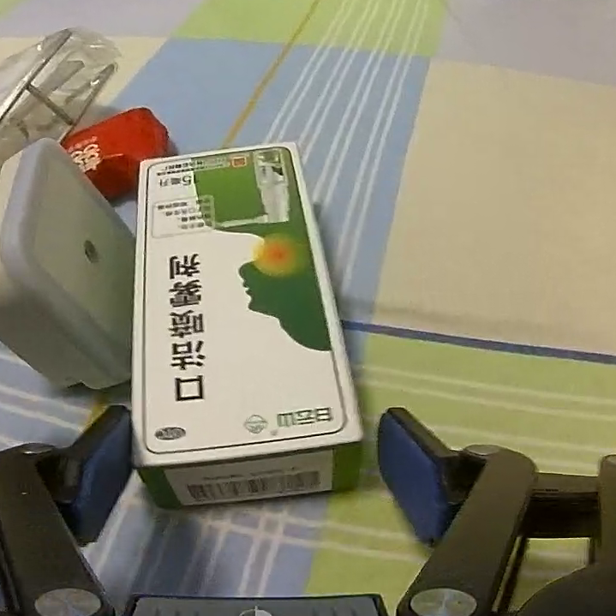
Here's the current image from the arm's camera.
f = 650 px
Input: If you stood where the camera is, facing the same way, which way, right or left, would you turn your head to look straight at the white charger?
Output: Left.
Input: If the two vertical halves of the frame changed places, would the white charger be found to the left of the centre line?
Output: No.
